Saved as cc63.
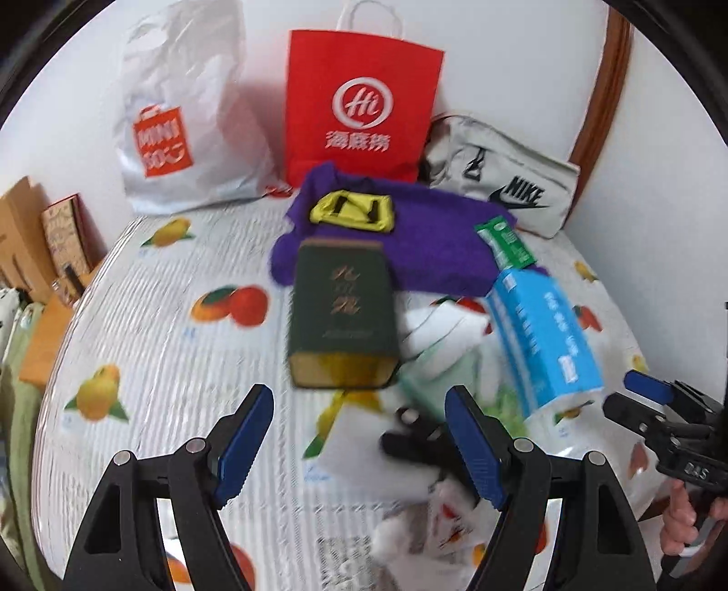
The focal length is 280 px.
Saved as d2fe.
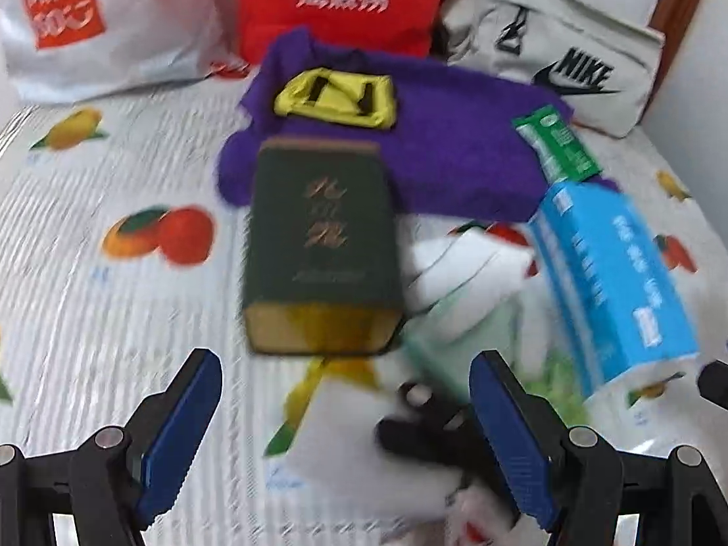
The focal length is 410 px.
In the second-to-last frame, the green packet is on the right.
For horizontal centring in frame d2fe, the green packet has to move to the left.
